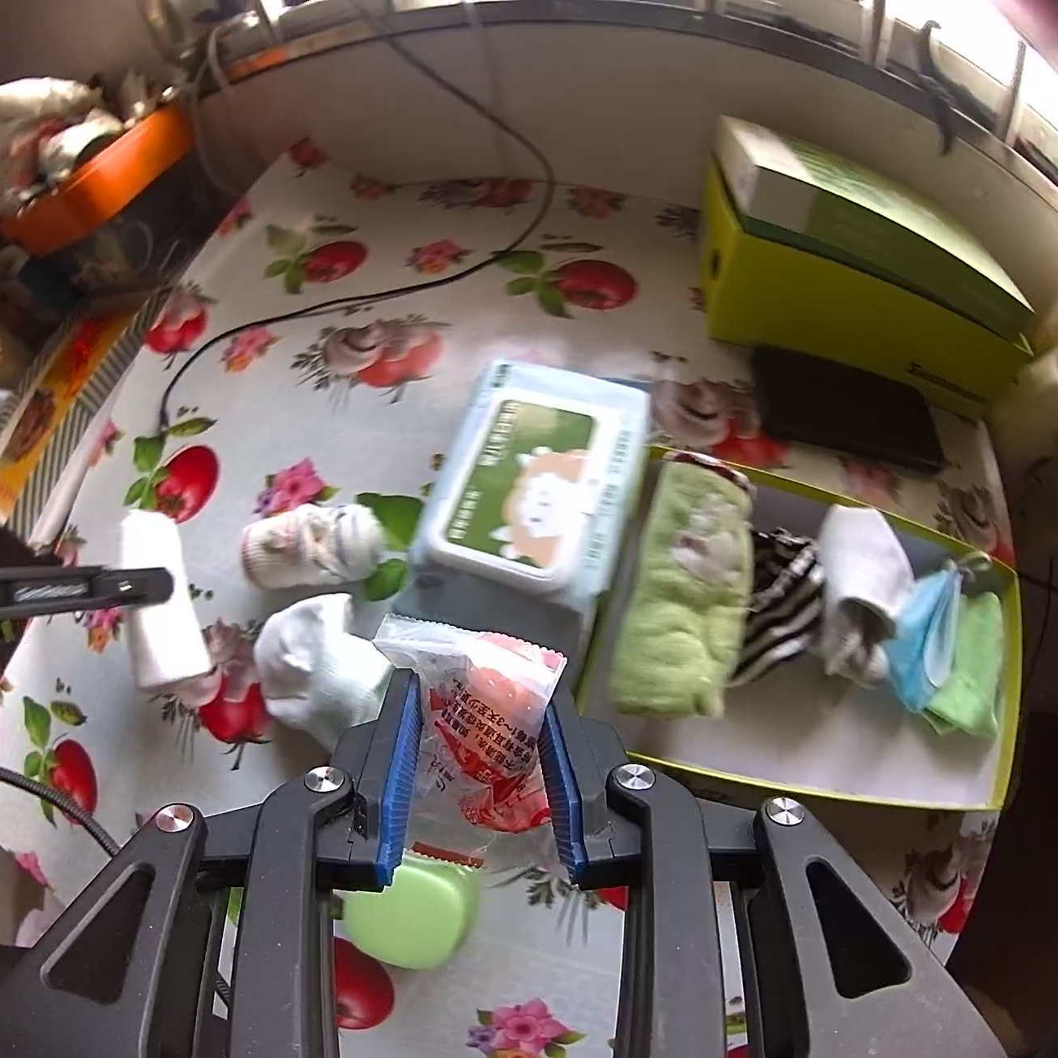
Operator: Judging by the image, how wide do you think the white sock seen at (308, 545) is?
1. 0.8 inches
2. 3.6 inches
3. 0.4 inches
4. 1.7 inches
Robot: 4. 1.7 inches
Operator: distance from camera to the white sock seen at (308, 545)?
1. 16.5 inches
2. 9.8 inches
Robot: 2. 9.8 inches
